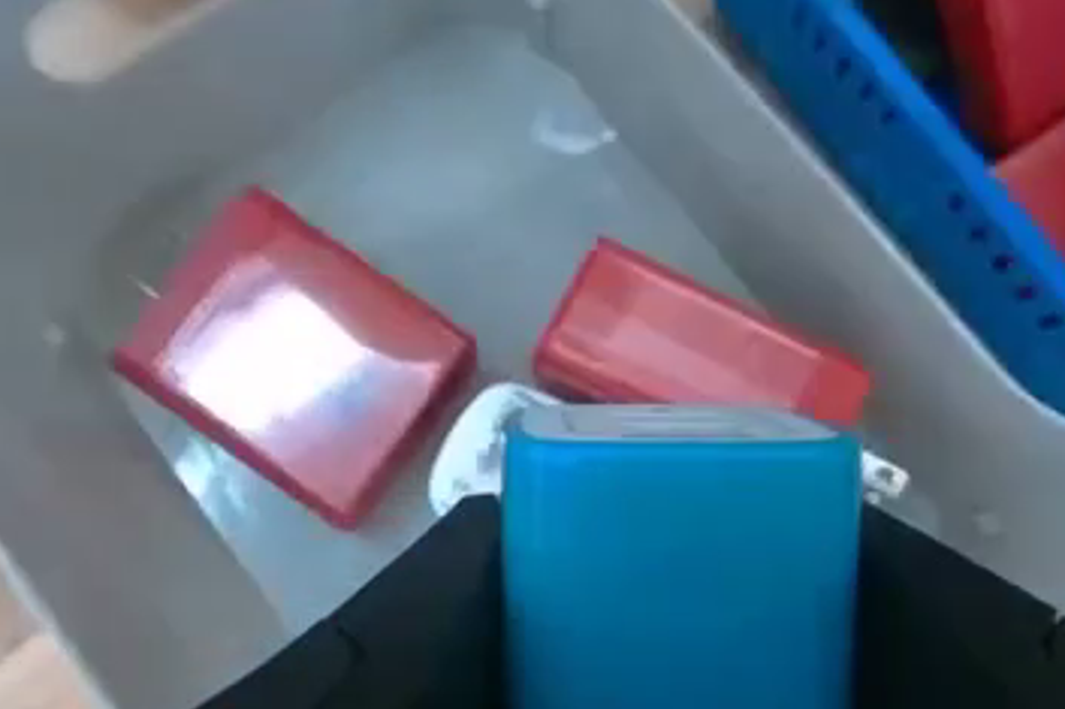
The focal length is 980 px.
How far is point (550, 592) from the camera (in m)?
0.086
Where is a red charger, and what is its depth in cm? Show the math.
Location: (288, 348)
Opposite edges: (175, 269), (416, 440)
Size in the image = √((416 - 175)² + (440 - 269)²) = 296 px
True size ≈ 5.9 cm
Depth = focal length · true size / size in the image = 980 · 5.9 / 296 = 19.5 cm
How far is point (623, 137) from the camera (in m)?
0.230
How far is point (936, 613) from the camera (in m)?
0.075
